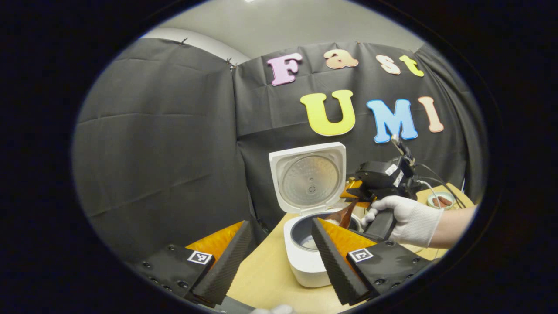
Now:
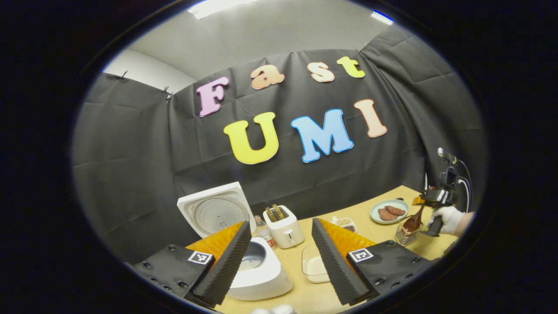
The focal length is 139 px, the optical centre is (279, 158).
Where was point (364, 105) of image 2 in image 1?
[426, 101]
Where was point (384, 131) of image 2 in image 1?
[441, 128]
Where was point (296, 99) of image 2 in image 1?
[369, 83]
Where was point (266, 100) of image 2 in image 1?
[342, 80]
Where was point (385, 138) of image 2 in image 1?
[441, 135]
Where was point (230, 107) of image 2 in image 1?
[306, 80]
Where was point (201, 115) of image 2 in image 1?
[274, 84]
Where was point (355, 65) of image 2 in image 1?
[415, 65]
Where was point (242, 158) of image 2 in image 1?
[317, 128]
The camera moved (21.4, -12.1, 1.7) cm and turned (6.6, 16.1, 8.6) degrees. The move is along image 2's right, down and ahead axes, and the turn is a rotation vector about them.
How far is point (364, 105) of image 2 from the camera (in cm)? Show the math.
Same point in image 1: (426, 101)
Lens distortion: too large to triangulate
Estimated depth ≈ 76.3 cm
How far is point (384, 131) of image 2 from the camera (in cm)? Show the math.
Same point in image 1: (441, 128)
Lens distortion: too large to triangulate
Estimated depth ≈ 72.7 cm
